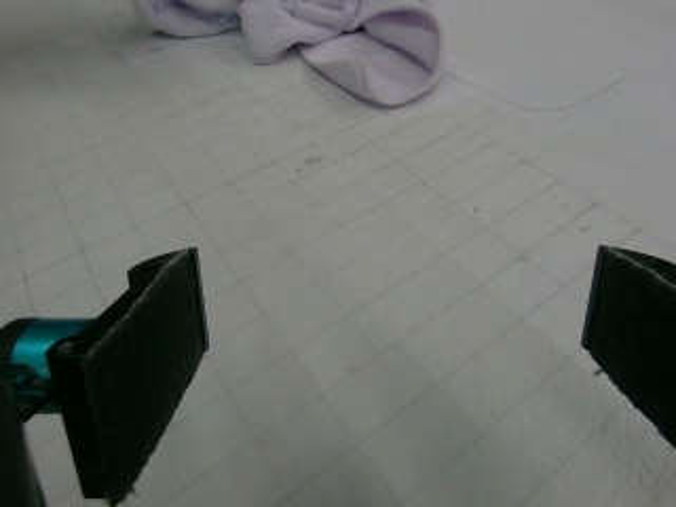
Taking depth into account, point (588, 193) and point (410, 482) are 14.7 centimetres apart.
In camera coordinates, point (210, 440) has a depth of 13.6 centimetres.
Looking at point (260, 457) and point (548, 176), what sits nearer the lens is point (260, 457).
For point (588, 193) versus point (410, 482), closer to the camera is point (410, 482).
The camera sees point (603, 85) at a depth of 25.4 centimetres.
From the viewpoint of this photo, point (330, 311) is 16.5 centimetres away.
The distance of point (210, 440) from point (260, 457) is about 1.7 centimetres.
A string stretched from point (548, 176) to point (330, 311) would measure 12.1 centimetres.
